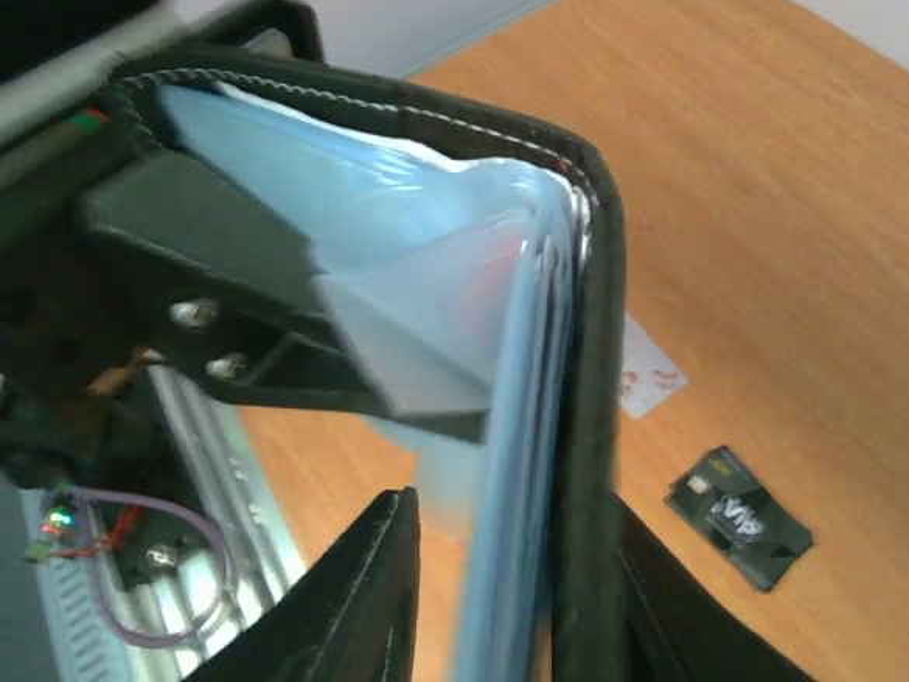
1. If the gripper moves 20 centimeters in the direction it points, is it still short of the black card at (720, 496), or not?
yes
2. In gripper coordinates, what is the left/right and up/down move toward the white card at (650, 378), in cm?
right by 11.8 / down by 18.4
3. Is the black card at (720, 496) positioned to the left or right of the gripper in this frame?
right
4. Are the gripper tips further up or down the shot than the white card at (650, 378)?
down
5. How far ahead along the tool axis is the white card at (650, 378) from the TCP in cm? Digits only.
33.0
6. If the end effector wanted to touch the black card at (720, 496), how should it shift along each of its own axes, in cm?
right by 15.5 / down by 23.2 / forward by 25.3
